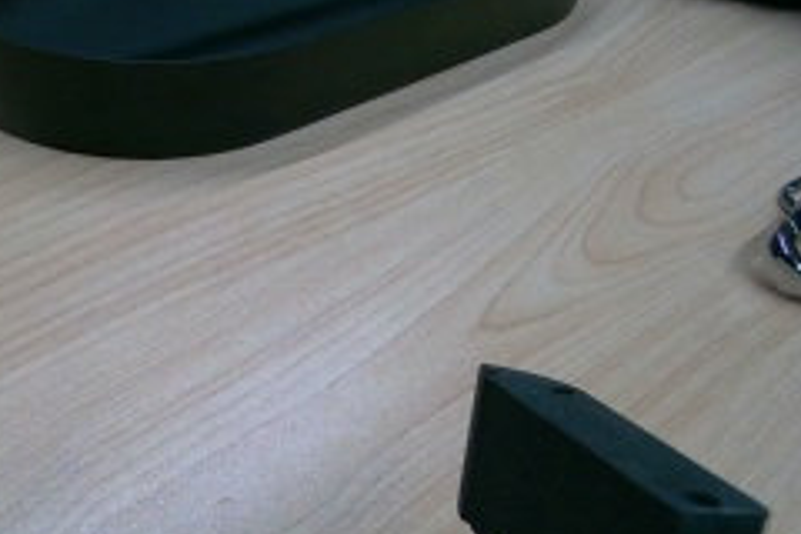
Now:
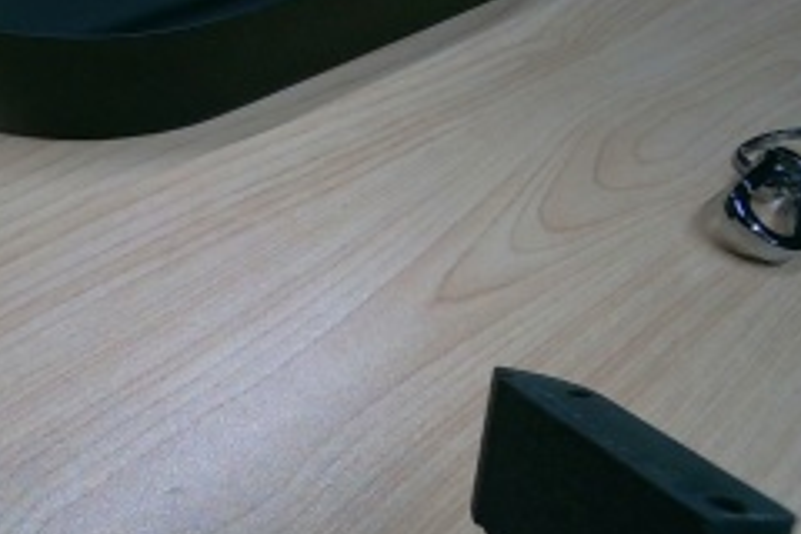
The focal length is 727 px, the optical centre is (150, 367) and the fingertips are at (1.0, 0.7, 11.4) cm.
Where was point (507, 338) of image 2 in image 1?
[549, 367]
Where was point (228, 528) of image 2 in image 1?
out of view
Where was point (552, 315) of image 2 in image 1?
[593, 346]
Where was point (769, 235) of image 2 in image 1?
out of view
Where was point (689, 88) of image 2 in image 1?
[734, 126]
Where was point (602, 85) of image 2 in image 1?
[647, 120]
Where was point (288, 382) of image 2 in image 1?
[335, 401]
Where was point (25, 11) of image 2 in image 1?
[78, 31]
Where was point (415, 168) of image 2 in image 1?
[459, 197]
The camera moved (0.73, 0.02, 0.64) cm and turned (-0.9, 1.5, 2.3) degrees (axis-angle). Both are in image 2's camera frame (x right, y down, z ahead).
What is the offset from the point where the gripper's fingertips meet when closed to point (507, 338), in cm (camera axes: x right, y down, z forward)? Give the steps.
In image 1: (549, 367)
Lens distortion: small
Without the rotation = (549, 367) rotated by (0.9, -1.5, -2.3) degrees = (524, 340)
Shift in x = 524 - 507 = 17 px
Pixels from centre = 524 - 150 = 374 px
Depth = (focal length · move right - pixels from centre · move ahead) / shift = (727 · 0.73 - 374 · 0.64) / 17 = (530.71 - 239.36) / 17 = 291.35 / 17 = 17.1 cm
Right of the camera = (x - centre x) · depth / focal length = (507 - 150) · 17.1 / 727 = 8.4 cm
Down from the camera = (y - centre y) · depth / focal length = (338 - 367) · 17.1 / 727 = -0.7 cm
From the fingertips = (right, down, depth) - fingertips = (8.4, -0.7, 17.1) - (1.0, 0.7, 11.4) = (7.4, -1.4, 5.7) cm
Between the fingers? no
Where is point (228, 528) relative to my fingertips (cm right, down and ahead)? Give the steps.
In image 1: out of view, so can't triangulate
Depth by eye ≈ 13.6 cm
Right of the camera = (x - centre x) · depth / focal length = (228 - 150) · 13.6 / 727 = 1.5 cm
Down from the camera = (y - centre y) · depth / focal length = (528 - 367) · 13.6 / 727 = 3.0 cm
From the fingertips = (right, down, depth) - fingertips = (1.5, 3.0, 13.6) - (1.0, 0.7, 11.4) = (0.5, 2.3, 2.2) cm
Between the fingers? no
